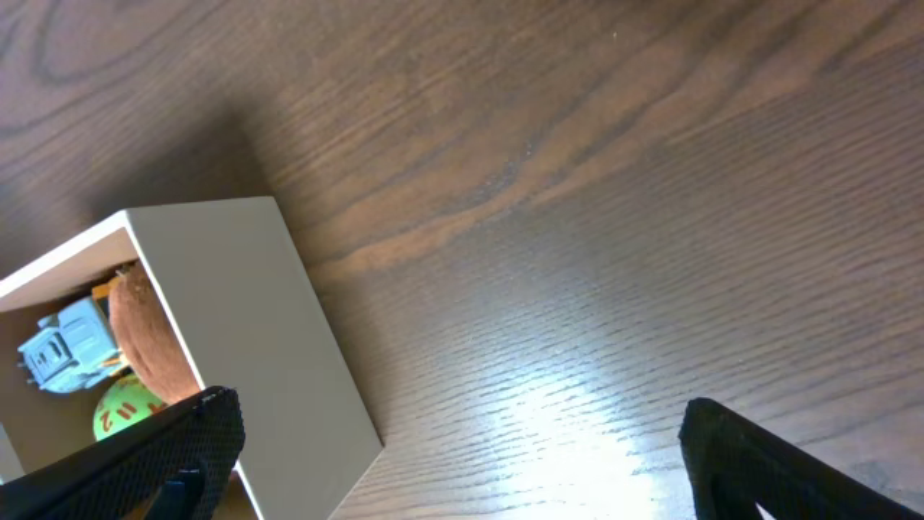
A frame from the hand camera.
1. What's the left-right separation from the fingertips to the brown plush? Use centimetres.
Left: 15.9 cm
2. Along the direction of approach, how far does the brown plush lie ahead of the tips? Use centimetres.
12.5 cm
